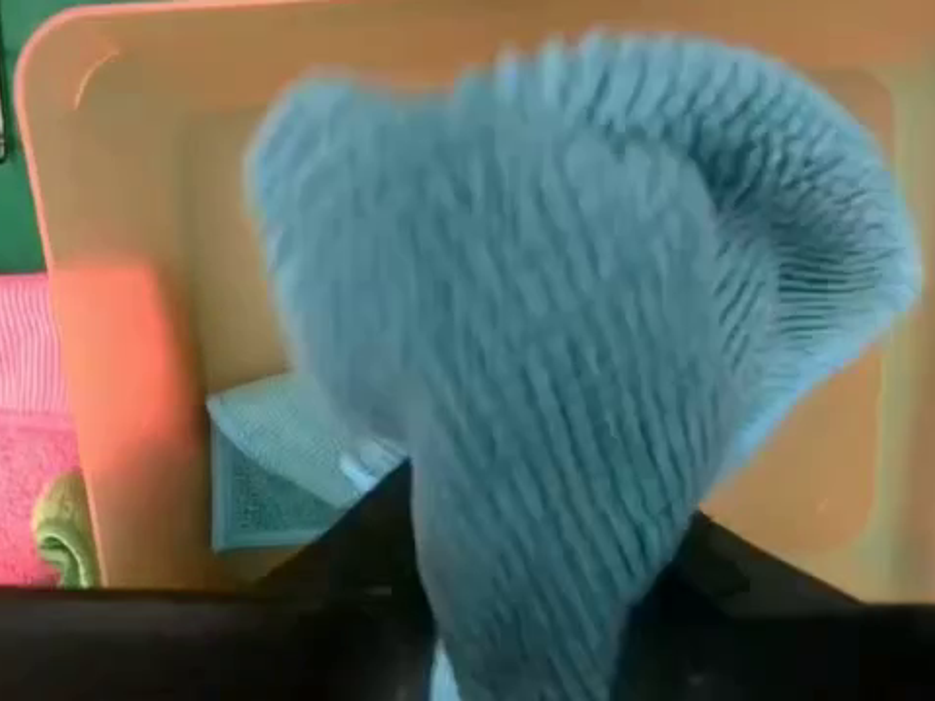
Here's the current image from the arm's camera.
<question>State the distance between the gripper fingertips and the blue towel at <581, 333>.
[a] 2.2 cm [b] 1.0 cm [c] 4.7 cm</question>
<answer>[c] 4.7 cm</answer>
